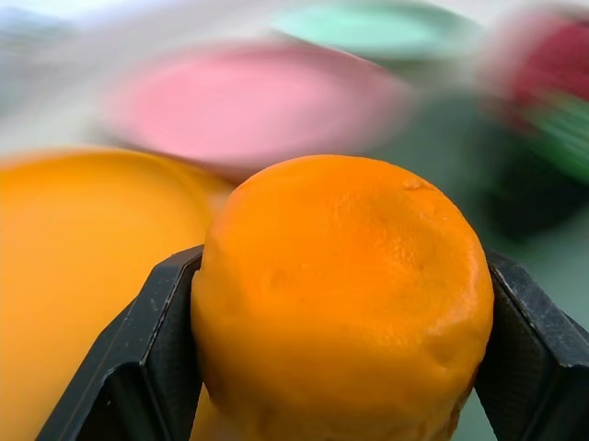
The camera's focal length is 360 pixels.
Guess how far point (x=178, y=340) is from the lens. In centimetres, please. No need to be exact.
7 centimetres
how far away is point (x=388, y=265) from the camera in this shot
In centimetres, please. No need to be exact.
6 centimetres
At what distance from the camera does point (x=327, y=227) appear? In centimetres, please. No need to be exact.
7 centimetres
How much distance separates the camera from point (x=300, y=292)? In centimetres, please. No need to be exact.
6 centimetres
